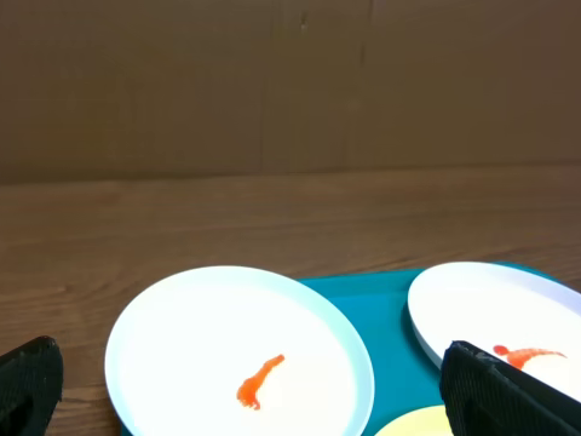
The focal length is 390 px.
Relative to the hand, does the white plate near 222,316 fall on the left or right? left
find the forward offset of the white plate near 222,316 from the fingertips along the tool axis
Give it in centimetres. 18.6
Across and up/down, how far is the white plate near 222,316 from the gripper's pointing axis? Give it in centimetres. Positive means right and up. (-2.5, -14.3)
